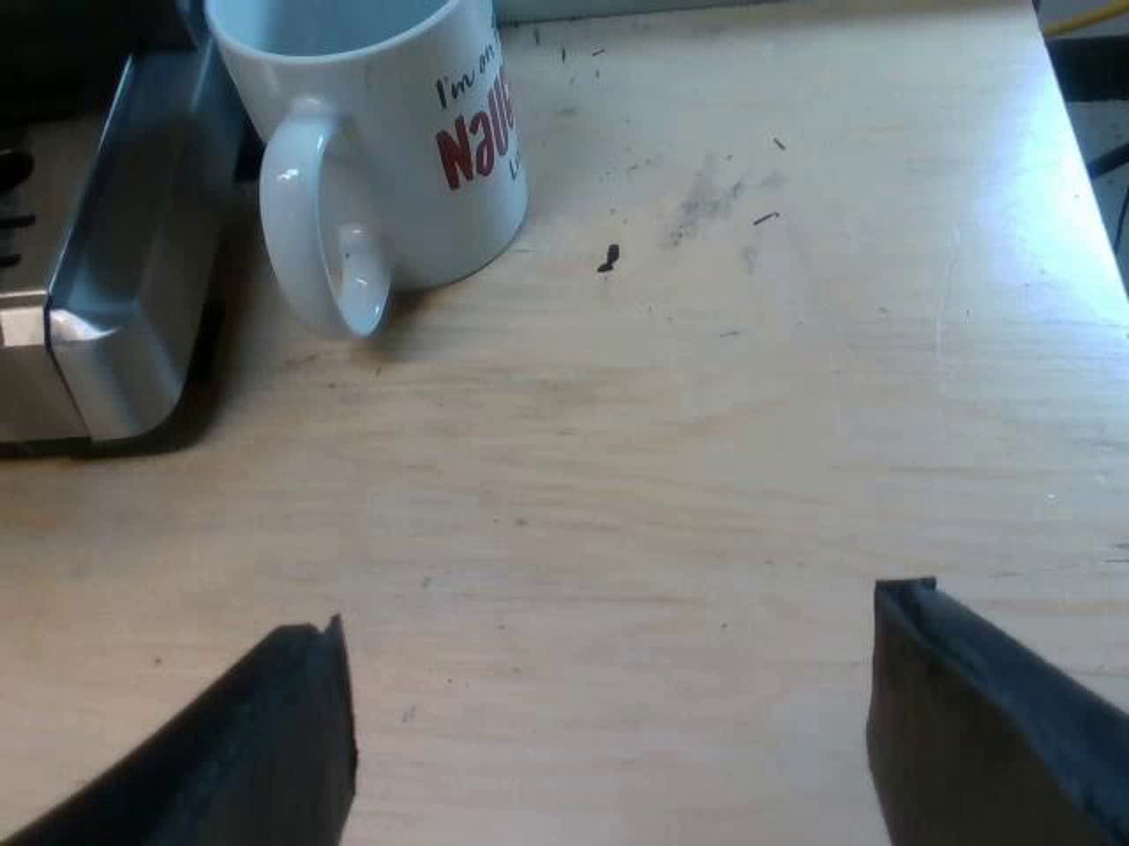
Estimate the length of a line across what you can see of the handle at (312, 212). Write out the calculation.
Actual span ~ 6.3 cm
Opposite edges: (283, 122), (352, 335)
Apparent span = sqrt((352 - 283)**2 + (335 - 122)**2) = 224 px
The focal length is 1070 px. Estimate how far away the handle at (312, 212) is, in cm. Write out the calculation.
Depth = focal length * actual span / apparent span = 1070 * 6.3 / 224 = 30.1 cm
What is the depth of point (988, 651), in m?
0.094
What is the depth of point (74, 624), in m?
0.317
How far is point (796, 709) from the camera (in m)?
0.279
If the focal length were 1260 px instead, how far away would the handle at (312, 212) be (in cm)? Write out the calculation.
Depth = focal length * actual span / apparent span = 1260 * 6.3 / 224 = 35.4 cm
